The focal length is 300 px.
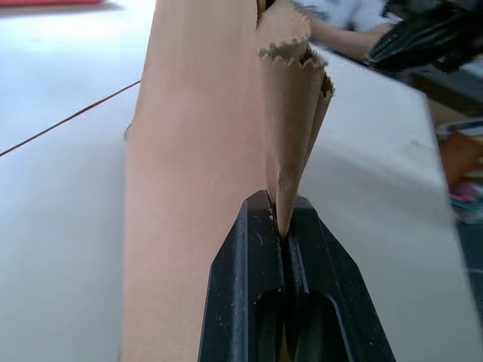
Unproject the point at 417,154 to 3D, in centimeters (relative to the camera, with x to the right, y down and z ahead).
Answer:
(24.4, -3.8, 41.3)

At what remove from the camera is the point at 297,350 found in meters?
0.062

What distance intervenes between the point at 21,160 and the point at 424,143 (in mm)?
491

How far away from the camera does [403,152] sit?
1.323 feet

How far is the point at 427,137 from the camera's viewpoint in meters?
0.465

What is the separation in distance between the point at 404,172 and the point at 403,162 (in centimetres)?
2.3

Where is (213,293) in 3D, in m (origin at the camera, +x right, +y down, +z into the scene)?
(-0.006, 0.022, 0.059)

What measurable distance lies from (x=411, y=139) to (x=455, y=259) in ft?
0.708

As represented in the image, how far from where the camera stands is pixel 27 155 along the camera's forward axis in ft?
0.717

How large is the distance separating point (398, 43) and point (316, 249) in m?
0.188

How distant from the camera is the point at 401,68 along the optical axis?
19.6 cm

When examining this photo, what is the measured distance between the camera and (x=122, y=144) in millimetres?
252

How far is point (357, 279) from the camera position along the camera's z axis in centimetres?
6.1

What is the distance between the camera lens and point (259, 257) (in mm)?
61
